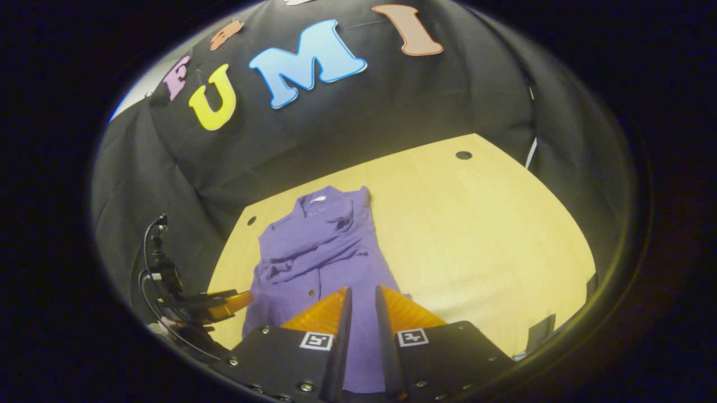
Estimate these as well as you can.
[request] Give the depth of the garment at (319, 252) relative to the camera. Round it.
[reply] 37 centimetres
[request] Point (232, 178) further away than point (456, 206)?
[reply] yes
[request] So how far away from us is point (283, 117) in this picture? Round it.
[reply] 52 centimetres
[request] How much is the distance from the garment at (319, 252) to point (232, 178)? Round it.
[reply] 67 centimetres
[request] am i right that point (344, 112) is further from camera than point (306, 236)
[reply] yes
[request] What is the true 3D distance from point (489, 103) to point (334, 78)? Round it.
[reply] 54 centimetres
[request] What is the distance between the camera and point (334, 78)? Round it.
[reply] 43 centimetres
